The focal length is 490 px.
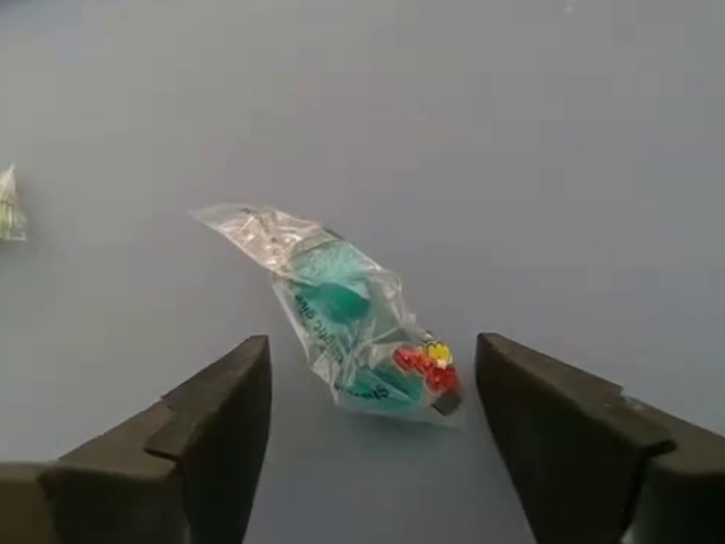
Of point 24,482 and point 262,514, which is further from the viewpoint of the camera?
point 262,514

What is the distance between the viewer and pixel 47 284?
0.427 ft

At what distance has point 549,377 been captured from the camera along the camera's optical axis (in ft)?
0.270

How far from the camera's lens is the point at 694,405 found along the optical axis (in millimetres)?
113

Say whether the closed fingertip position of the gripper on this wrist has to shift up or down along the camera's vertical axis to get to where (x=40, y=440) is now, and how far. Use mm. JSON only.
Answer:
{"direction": "down", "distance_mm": 20}

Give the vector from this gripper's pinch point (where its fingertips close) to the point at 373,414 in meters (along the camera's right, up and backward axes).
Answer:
(0.001, -0.013, -0.003)

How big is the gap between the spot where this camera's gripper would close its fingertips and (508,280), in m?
0.045

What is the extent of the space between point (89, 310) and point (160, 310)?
20mm

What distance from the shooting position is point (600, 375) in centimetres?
11.7

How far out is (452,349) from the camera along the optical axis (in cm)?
12.0

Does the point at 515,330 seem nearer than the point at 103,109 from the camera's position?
Yes

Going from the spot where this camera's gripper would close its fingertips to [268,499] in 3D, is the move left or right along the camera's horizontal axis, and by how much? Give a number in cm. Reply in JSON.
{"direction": "left", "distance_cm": 2.2}

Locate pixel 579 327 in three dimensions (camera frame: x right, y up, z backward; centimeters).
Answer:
(5.2, -1.3, -12.3)

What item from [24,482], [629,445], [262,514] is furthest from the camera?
[262,514]

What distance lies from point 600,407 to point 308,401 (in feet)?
0.208

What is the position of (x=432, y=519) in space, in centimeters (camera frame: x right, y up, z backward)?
(1.4, -5.1, -10.1)

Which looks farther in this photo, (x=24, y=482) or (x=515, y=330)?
(x=515, y=330)

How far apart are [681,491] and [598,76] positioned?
151 mm

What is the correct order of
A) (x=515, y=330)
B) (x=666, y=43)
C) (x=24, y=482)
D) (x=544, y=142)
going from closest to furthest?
(x=24, y=482), (x=515, y=330), (x=544, y=142), (x=666, y=43)

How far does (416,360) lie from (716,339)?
0.255 ft

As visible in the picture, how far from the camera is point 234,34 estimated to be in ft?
0.608

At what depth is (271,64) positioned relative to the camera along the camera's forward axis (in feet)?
0.577

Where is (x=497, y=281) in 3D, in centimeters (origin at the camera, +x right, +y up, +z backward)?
(3.5, -0.3, -13.0)

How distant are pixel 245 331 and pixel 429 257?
52 millimetres

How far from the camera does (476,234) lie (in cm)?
13.7

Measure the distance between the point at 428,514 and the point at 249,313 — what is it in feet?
0.206

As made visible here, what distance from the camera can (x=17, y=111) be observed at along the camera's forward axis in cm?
16.7
